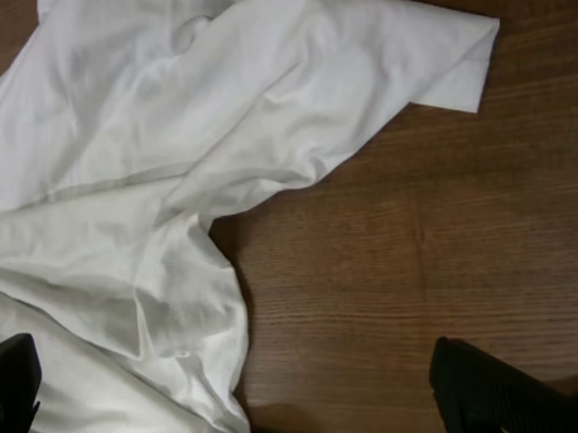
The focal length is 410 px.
How much should the claw move across and up or down to aim at the white garment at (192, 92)? In cm, please.
left: 3.2, up: 3.0
how much further forward from the jaw tips to the white garment
In cm, please. Just the number.
18.2
